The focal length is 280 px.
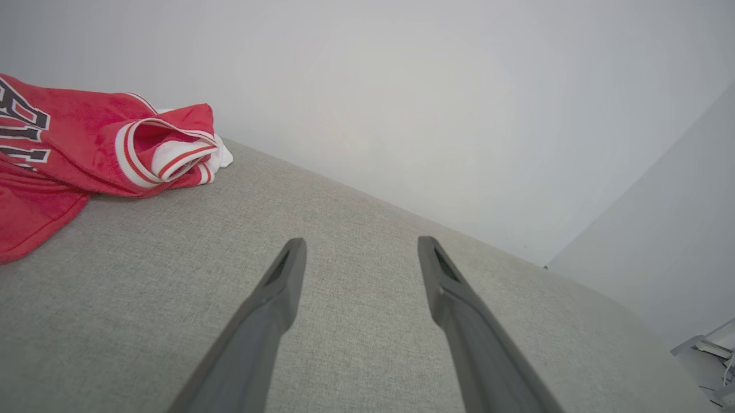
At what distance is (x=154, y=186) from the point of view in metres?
0.240

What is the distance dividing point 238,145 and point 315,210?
0.159 meters

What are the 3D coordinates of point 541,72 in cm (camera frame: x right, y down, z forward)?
(32.1, -23.4, 50.8)

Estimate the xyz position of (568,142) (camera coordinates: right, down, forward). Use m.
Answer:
(0.425, -0.120, 0.583)

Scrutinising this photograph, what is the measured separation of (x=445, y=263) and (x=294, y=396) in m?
0.158

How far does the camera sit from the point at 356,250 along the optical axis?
30.3 cm

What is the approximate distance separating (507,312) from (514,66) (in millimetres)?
425

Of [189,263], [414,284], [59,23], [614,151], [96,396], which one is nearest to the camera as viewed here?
[96,396]

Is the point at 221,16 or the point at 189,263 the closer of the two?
the point at 189,263

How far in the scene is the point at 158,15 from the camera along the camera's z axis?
44.5 centimetres

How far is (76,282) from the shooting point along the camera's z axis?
179 mm

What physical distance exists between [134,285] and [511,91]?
1.994 feet

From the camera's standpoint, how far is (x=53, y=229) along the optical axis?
0.634 ft

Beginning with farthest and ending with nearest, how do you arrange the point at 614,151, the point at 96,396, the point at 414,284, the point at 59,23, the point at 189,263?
the point at 614,151
the point at 59,23
the point at 414,284
the point at 189,263
the point at 96,396

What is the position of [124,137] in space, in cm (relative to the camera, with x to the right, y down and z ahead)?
(-19.1, -4.9, 21.7)

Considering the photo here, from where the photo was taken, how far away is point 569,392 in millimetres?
262

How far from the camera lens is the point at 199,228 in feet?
0.821

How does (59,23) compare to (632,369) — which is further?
(59,23)

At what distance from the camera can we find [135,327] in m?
0.173

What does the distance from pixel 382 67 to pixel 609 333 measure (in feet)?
1.760

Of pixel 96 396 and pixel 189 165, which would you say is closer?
pixel 96 396

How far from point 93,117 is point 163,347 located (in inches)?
8.24

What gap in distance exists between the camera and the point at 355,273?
0.275 meters
